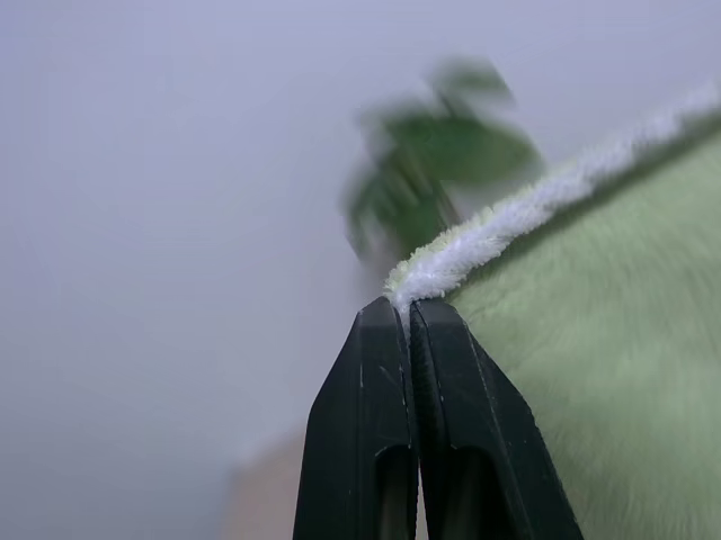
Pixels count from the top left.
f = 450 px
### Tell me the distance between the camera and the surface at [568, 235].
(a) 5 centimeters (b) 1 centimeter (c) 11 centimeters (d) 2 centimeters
c

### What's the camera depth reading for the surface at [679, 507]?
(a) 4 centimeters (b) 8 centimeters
b

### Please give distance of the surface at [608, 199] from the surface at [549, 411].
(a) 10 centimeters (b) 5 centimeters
b

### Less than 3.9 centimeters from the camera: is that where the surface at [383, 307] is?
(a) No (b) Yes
a

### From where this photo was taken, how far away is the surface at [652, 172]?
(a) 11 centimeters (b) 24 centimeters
a

